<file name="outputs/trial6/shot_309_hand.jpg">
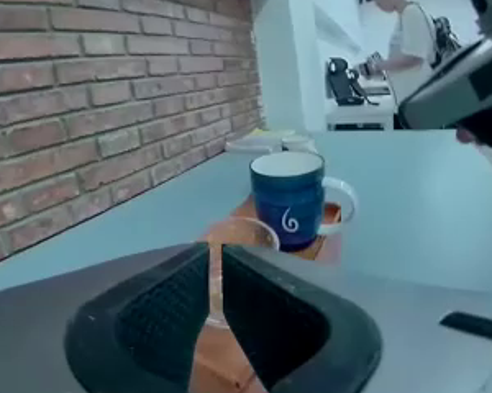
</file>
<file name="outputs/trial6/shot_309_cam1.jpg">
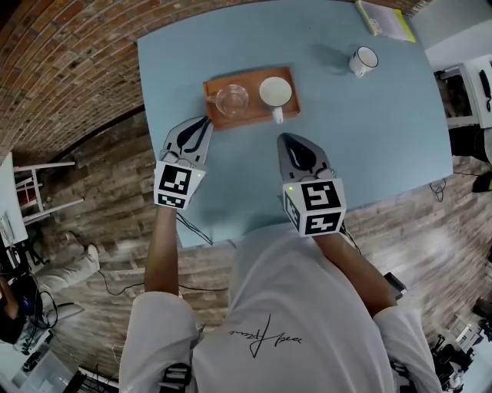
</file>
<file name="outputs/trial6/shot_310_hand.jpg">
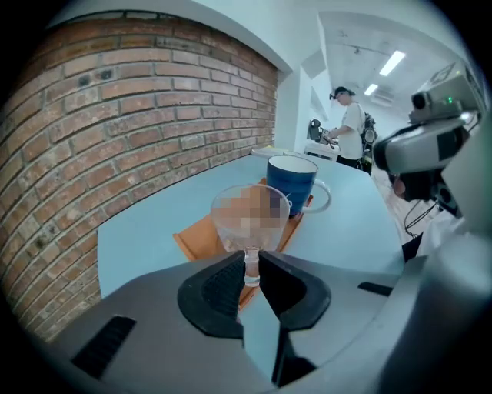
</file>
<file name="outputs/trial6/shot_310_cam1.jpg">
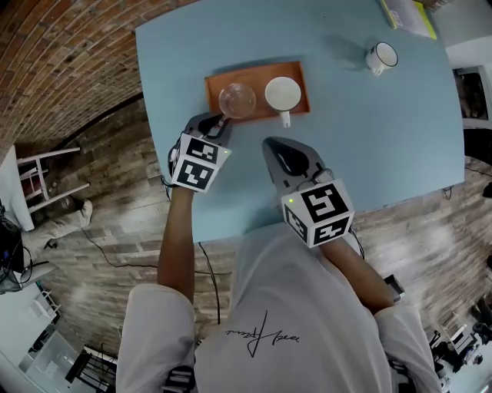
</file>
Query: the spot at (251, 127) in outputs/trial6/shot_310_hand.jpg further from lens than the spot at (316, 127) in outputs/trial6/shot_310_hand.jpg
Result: nope
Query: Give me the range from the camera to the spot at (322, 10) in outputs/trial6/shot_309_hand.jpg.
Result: Roughly 140.2cm.
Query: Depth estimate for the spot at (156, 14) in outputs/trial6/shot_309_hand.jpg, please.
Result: Close to 51.4cm.
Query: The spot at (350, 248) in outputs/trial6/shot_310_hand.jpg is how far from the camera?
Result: The camera is 20.3cm from the spot at (350, 248) in outputs/trial6/shot_310_hand.jpg.
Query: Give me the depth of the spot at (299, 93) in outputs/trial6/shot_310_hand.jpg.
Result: I'd estimate 67.3cm.
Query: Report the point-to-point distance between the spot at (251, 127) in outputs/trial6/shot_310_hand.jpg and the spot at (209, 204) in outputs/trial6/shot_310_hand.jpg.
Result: My estimate is 59.4cm.
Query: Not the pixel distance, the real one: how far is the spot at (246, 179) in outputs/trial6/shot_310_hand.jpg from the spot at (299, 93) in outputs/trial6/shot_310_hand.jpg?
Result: Looks like 84.9cm.
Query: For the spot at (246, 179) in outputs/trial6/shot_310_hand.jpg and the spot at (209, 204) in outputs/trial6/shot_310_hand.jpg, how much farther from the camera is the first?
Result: Around 12.8cm, I think.
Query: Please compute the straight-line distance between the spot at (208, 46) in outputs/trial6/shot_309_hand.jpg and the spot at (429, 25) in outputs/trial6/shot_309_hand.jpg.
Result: Best guess: 133.5cm.
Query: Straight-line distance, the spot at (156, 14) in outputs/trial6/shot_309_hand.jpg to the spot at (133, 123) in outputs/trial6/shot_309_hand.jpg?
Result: The distance is about 31.8cm.
